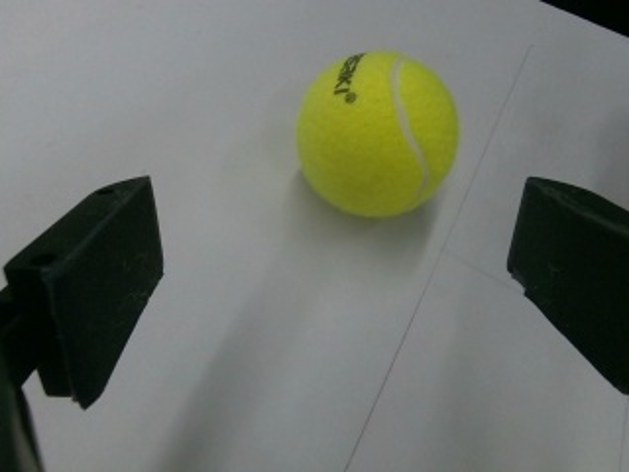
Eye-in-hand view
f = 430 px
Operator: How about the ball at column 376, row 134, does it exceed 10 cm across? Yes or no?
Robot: no
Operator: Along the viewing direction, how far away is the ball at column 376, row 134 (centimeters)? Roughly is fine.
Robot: 15 cm
